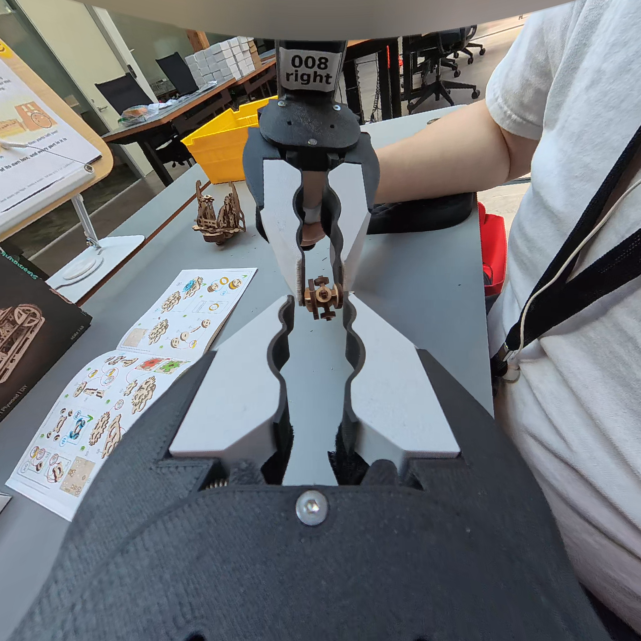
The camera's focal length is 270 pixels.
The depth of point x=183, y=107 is 202.1 cm.
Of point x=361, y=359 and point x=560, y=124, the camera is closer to point x=361, y=359.
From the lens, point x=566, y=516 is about 18.0 cm away.
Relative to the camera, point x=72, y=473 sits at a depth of 23.8 cm.
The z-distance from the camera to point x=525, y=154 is 29.8 cm.
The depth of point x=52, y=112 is 42.7 cm.
